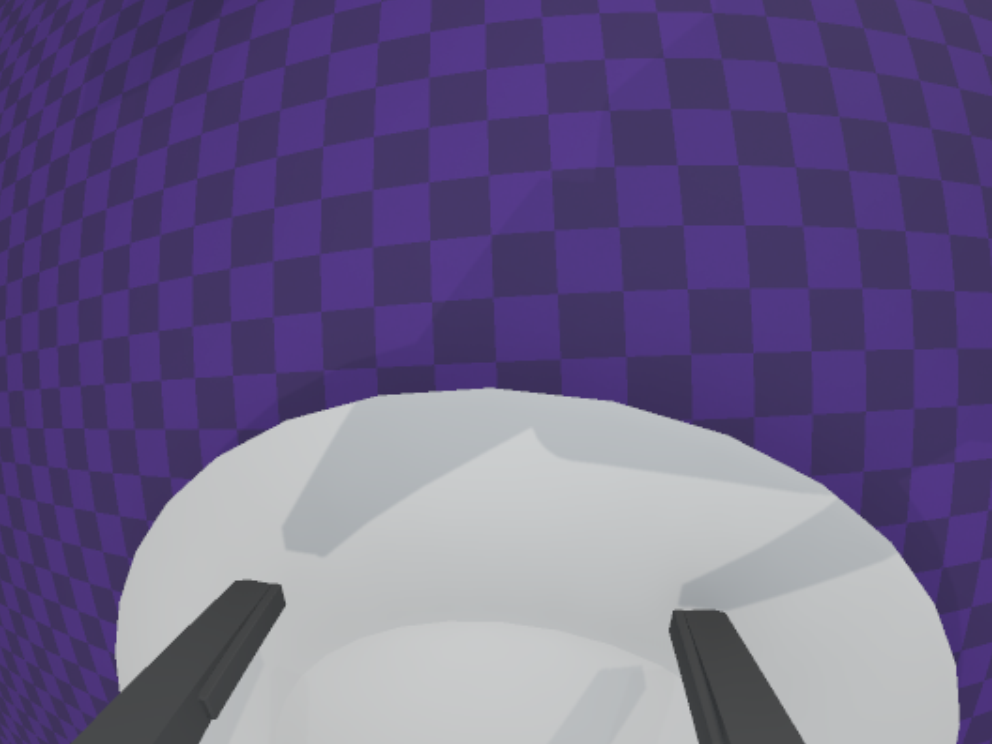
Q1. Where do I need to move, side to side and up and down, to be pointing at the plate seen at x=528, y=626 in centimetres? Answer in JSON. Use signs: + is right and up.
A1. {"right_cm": 1.0, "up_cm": -1.2}

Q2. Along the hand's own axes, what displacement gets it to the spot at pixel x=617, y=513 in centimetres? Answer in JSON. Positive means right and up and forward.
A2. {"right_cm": 2.4, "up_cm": 1.7, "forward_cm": 0.7}

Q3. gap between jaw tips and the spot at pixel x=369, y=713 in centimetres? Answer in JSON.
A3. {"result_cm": 4.9}

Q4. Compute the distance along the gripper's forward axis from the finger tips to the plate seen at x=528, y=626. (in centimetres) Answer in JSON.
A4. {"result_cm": 1.1}

